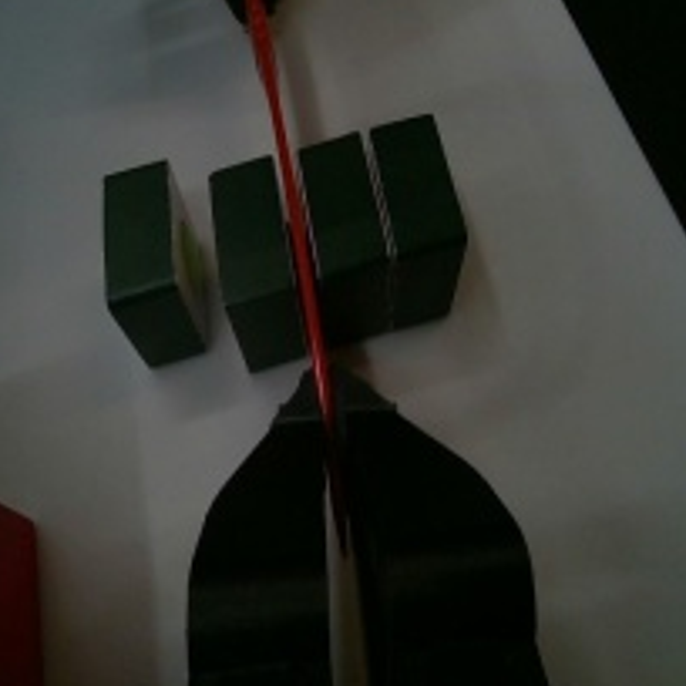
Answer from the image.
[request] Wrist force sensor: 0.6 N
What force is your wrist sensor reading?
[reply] My wrist force sensor reads 0.6 N.
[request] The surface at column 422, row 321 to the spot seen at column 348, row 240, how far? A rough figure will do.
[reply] The direct distance between the surface at column 422, row 321 and the spot seen at column 348, row 240 works out to 4 cm.
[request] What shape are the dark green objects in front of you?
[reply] They are rectangular blocks.
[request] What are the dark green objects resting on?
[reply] They are resting on a white surface.
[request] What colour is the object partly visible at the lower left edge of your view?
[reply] Red
